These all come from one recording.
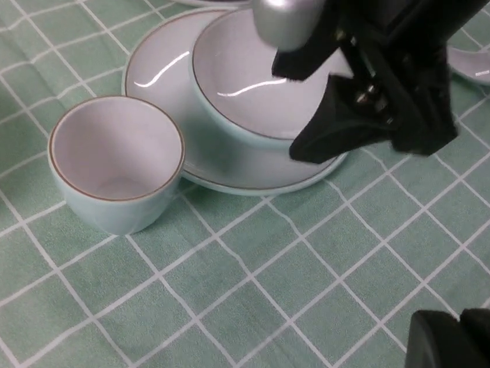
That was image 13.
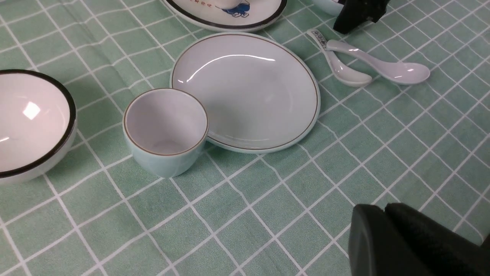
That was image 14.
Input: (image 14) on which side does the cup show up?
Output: left
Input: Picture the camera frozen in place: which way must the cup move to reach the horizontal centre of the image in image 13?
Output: right
